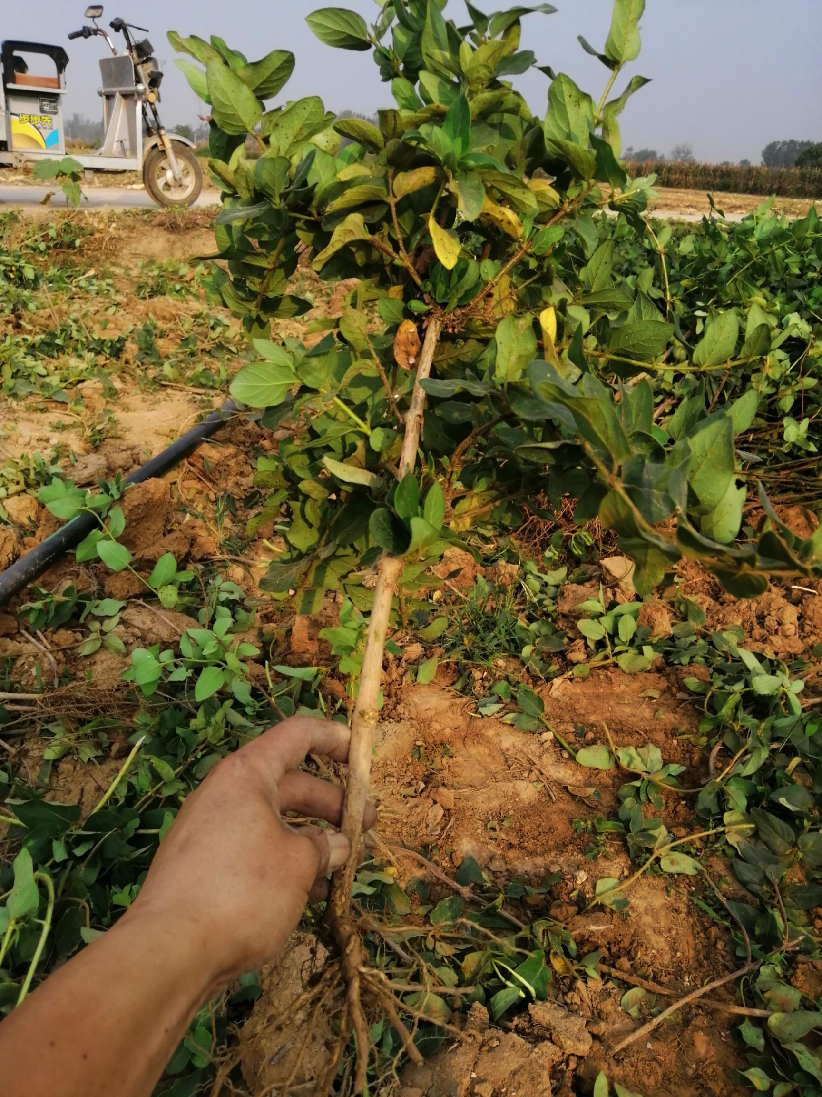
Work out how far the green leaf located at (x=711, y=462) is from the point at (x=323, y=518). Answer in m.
0.414
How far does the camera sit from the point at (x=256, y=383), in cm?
85.8
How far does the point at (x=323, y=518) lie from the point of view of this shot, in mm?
1001
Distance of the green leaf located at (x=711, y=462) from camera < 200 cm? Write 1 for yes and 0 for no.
1
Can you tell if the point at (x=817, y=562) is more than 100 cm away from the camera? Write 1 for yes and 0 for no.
0
